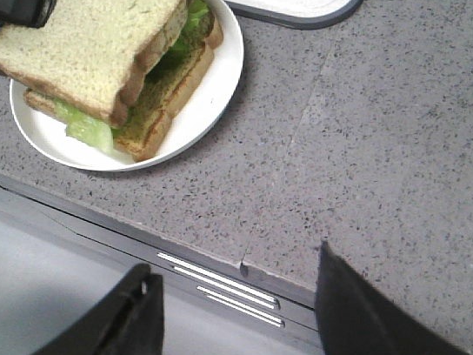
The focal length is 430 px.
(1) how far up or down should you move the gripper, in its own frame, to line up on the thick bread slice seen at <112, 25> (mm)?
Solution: Up by 63 millimetres
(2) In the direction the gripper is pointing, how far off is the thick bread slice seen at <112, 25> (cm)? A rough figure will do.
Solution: 20 centimetres
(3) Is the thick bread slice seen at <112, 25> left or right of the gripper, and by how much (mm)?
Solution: Left by 81 millimetres
